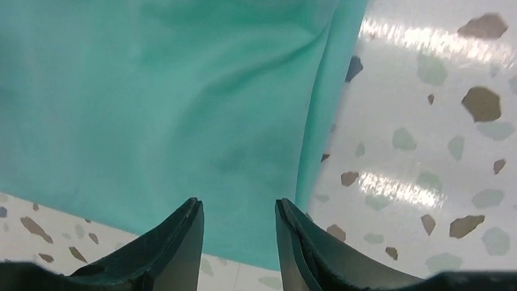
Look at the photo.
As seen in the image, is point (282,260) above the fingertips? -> Nope
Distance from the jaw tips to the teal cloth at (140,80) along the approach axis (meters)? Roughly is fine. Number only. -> 0.09
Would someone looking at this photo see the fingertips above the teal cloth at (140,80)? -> Nope
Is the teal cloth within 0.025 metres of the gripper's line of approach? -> Nope
